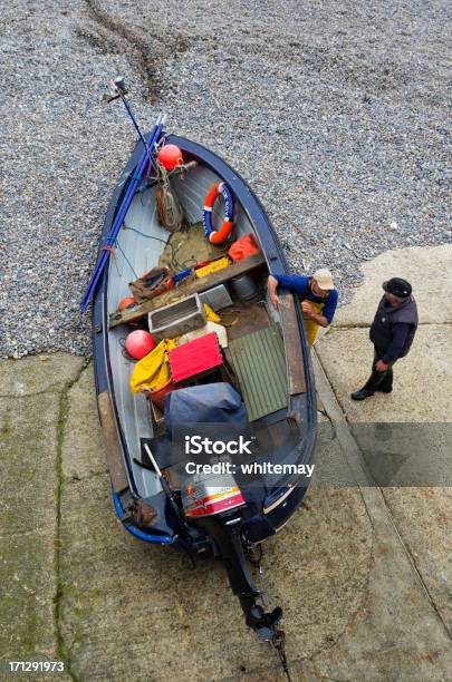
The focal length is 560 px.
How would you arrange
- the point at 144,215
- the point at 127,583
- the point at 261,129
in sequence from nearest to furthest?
the point at 127,583 → the point at 144,215 → the point at 261,129

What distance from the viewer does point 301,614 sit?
4.59 metres

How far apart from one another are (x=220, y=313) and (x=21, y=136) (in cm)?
592

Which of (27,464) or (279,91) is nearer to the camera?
(27,464)

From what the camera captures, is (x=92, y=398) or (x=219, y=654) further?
(x=92, y=398)

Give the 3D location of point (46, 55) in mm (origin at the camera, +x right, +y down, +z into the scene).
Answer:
(-3626, -5777, 11219)

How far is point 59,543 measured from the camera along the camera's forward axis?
5168 millimetres

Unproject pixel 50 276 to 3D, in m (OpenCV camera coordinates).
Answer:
(-2.36, -0.86, 7.48)

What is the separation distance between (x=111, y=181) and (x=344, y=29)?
7053 millimetres

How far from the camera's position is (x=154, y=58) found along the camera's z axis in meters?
11.3

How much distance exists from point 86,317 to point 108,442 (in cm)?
265

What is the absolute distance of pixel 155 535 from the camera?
4.34 metres

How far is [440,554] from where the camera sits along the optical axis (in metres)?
4.84

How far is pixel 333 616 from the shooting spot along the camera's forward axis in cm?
457

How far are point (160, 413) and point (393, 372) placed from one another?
267 centimetres

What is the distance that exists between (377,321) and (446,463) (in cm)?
158

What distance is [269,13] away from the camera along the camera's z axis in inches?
501

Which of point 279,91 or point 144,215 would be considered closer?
point 144,215

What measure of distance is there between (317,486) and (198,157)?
4.43m

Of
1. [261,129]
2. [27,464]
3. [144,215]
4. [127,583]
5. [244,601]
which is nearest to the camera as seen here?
[244,601]

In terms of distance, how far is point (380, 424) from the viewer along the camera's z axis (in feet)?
19.1

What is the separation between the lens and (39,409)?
20.4 ft

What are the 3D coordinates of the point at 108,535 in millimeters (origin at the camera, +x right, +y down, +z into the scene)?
(-1093, 1816, 5184)
